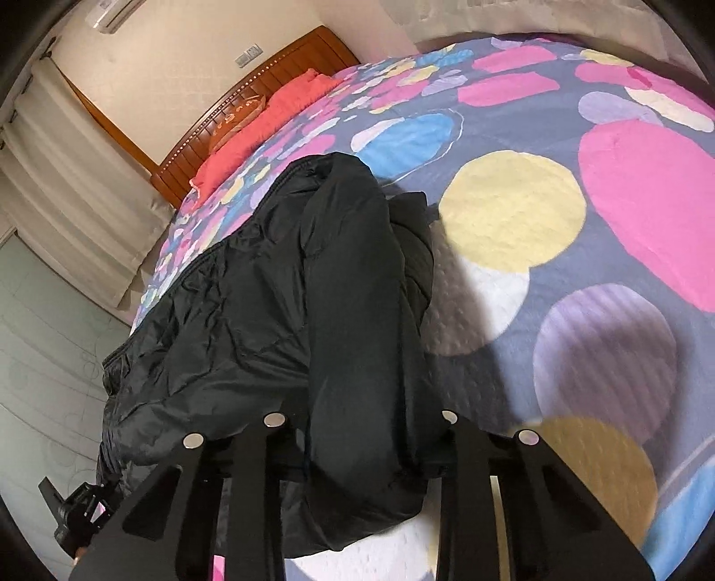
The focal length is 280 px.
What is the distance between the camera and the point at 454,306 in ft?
0.463

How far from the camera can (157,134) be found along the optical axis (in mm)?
1160

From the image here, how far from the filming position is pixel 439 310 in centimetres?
14.6

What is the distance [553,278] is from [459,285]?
53 mm

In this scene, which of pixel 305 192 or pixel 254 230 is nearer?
pixel 305 192

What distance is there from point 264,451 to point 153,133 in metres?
2.036

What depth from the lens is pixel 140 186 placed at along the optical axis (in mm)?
1264

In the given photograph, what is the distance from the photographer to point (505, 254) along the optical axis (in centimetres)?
13.6

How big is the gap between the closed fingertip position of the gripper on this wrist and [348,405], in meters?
0.048

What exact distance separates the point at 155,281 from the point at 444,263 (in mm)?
1111

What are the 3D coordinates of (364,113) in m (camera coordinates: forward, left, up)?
(0.414, -0.008, 0.338)

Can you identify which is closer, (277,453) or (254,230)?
(277,453)

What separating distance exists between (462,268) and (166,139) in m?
1.972

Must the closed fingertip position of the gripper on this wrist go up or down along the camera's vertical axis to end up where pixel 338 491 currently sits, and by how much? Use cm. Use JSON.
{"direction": "down", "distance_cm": 2.2}

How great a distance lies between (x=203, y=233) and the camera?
65.1 cm

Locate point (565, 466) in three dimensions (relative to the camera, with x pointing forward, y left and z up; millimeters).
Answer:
(48, -56, -45)

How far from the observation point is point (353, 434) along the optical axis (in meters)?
0.075

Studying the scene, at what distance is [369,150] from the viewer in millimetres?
302

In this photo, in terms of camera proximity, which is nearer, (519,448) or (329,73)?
(519,448)

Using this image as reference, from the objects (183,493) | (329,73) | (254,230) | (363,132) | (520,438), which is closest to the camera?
(183,493)

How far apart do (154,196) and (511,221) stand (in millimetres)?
2014

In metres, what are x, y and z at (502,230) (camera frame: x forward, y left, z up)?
(0.143, -0.084, 0.041)

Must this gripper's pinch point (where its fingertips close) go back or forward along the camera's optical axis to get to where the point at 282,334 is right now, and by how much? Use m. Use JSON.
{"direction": "forward", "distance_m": 0.031}

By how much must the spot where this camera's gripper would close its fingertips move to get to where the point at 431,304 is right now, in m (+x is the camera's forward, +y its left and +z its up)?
(0.022, -0.038, 0.034)

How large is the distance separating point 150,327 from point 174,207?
1.672m

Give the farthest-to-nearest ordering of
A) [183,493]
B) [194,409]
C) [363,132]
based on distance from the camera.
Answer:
[363,132] → [194,409] → [183,493]

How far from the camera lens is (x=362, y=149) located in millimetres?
316
